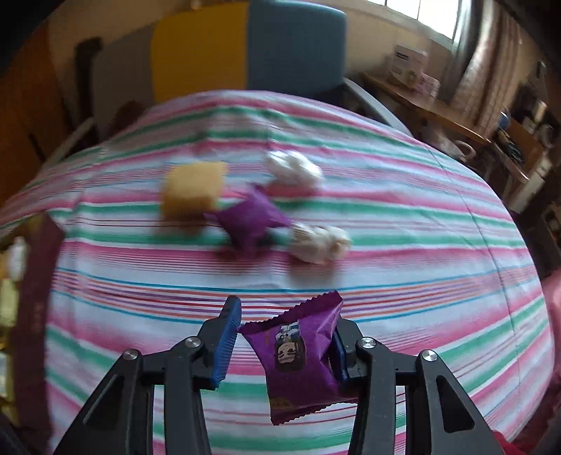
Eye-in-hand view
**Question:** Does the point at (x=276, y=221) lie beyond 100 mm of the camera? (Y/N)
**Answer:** Y.

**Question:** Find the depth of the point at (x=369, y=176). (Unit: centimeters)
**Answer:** Maybe 27.1 cm.

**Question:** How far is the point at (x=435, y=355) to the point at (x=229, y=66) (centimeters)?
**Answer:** Looks like 89.3 cm.

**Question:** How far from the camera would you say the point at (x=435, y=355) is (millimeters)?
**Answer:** I'd say 62 mm.

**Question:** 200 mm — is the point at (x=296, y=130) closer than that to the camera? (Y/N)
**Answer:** N.

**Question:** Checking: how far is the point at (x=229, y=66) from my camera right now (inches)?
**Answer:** About 22.4 in.

